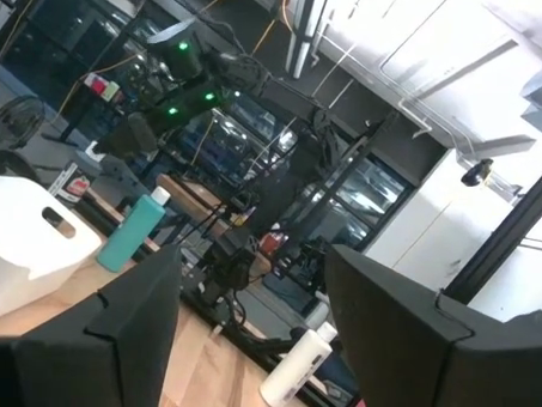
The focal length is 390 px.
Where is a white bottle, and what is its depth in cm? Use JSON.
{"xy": [284, 383], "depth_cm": 63.6}
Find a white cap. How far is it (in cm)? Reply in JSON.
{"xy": [160, 195], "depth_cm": 67.3}
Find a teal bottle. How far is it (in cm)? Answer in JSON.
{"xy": [126, 240], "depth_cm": 65.7}
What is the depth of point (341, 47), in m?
4.45
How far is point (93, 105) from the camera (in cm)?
416.5
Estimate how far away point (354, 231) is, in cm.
452.2
